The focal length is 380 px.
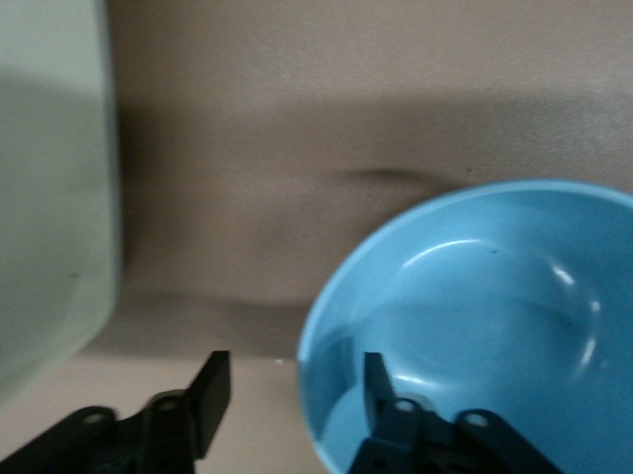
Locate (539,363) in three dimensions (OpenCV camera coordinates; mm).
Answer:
(95, 53, 165)

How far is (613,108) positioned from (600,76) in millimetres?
13

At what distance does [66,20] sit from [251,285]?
0.12 metres

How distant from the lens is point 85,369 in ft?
0.65

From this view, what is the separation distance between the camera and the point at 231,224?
0.557ft

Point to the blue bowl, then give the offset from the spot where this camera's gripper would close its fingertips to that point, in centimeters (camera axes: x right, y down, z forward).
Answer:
(485,316), offset (8.3, -2.9, 0.2)

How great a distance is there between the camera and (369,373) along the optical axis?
0.456 ft

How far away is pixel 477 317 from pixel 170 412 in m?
0.13

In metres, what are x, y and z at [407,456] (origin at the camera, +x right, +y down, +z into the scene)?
(0.020, 0.049, 0.087)

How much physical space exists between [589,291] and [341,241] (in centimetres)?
10.2

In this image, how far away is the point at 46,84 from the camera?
11.0 centimetres

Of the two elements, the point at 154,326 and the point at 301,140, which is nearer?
the point at 301,140

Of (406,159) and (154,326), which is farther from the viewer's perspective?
(154,326)

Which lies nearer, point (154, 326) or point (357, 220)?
point (357, 220)

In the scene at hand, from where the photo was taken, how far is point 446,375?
0.17 metres

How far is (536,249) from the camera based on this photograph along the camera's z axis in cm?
15.4

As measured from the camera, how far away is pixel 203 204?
168 millimetres

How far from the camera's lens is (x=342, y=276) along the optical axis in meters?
0.13
